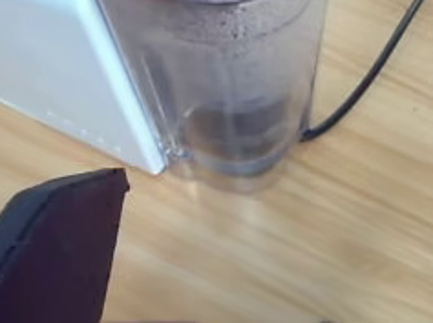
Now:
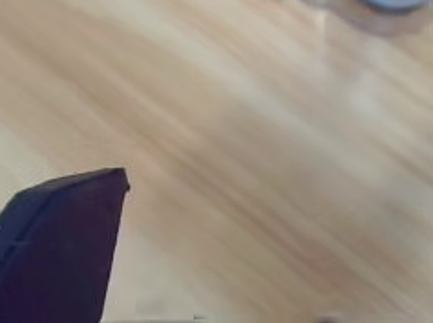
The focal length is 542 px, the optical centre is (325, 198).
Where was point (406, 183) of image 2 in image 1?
[276, 309]
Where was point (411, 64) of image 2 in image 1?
[269, 213]
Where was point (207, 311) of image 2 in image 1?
out of view
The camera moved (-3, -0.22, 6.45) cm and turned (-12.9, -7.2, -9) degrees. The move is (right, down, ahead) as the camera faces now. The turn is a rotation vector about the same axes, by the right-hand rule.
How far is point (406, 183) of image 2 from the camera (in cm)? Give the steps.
In image 1: (276, 309)
Lens distortion: small
Without the rotation = (276, 309) rotated by (12.9, 7.2, 9) degrees = (338, 182)
Disparity in x = 338 - 406 = -68 px
Pixels from centre = 338 - 325 = 13 px
Depth = (focal length * move right - pixels from centre * move ahead) / disparity = (542 * (-3) - 13 * 6.45) / (-68) = (-1626 - 83.85) / (-68) = -1709.85 / (-68) = 25.1 cm
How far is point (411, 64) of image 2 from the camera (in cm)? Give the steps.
In image 1: (269, 213)
Lens distortion: small
Without the rotation = (269, 213) rotated by (12.9, 7.2, 9) degrees = (345, 86)
Disparity in x = 345 - 411 = -66 px
Pixels from centre = 345 - 325 = 20 px
Depth = (focal length * move right - pixels from centre * move ahead) / disparity = (542 * (-3) - 20 * 6.45) / (-66) = (-1626 - 129) / (-66) = -1755 / (-66) = 26.6 cm
